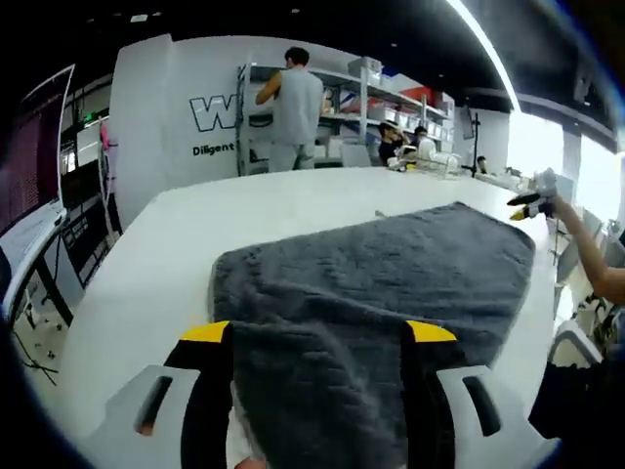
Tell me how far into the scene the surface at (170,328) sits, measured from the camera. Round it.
The depth is 16 centimeters.
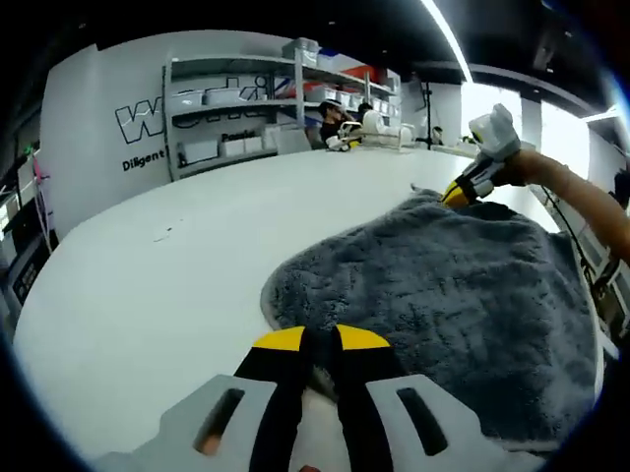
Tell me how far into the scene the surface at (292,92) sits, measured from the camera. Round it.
The depth is 259 centimeters.
